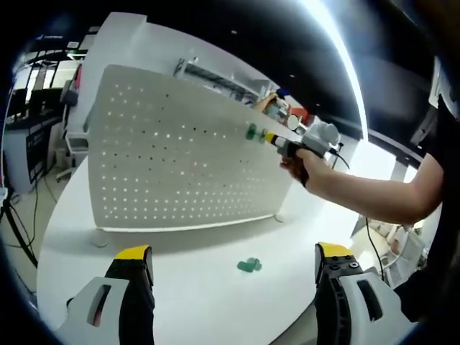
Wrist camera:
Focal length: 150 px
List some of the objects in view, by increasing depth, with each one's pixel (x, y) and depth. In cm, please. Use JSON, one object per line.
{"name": "white perforated board", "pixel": [166, 152], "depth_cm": 29.0}
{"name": "green plastic piece", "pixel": [251, 264], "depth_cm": 35.2}
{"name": "green plastic piece", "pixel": [251, 132], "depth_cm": 38.9}

